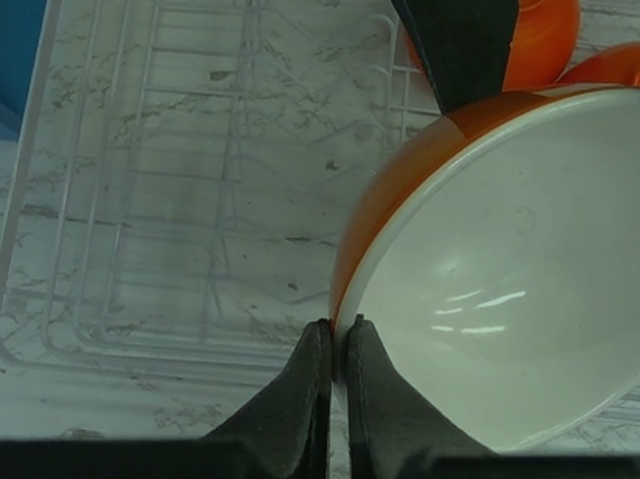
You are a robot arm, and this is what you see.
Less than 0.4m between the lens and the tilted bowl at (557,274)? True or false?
true
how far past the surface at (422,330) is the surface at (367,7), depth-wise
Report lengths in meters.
0.252m
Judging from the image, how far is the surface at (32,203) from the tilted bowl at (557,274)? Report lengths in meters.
0.353m
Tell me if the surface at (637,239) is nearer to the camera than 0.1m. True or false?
false
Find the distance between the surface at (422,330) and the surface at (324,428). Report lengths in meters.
0.100m
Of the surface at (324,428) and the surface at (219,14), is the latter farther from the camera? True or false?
true
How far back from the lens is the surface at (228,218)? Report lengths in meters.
0.405m
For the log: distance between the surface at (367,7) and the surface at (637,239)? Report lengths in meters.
0.312m
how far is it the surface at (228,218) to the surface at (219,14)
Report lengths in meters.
0.147m
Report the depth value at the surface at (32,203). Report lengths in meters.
0.413m
